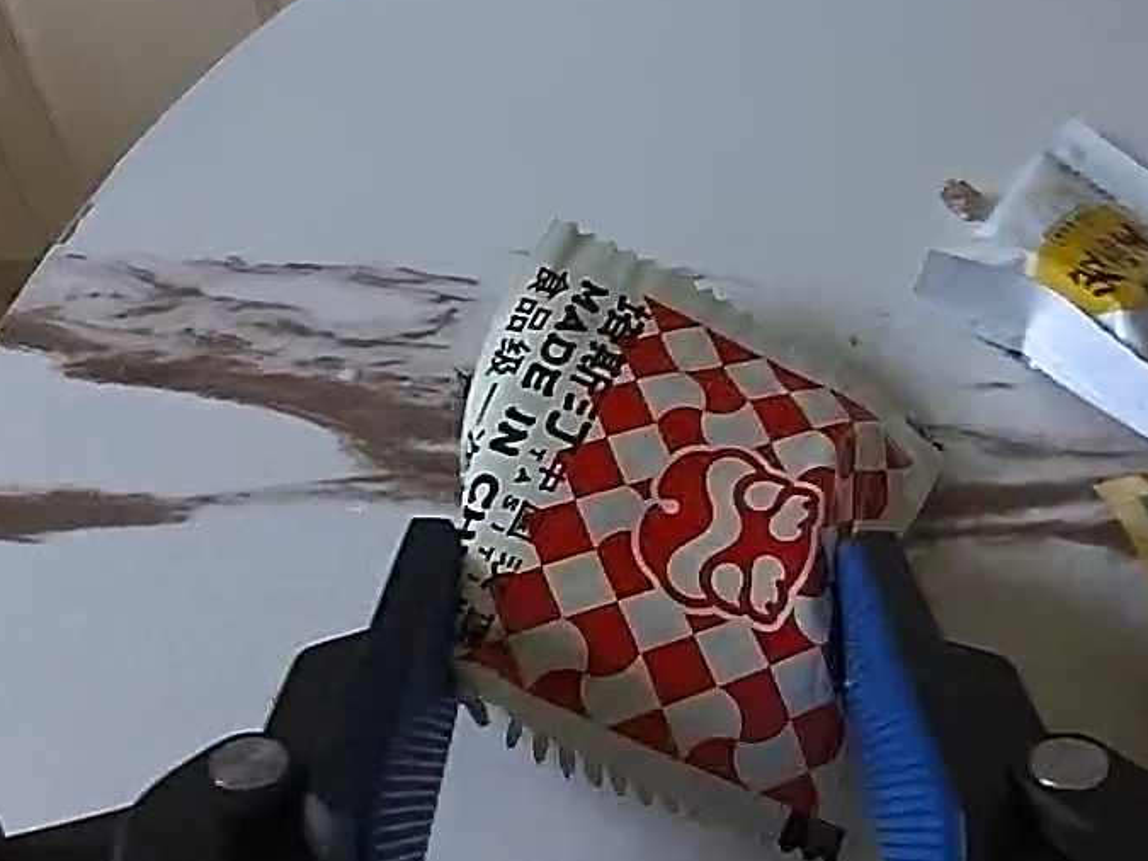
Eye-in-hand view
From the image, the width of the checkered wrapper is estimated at 4 centimetres.
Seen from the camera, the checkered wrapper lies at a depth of 12 centimetres.
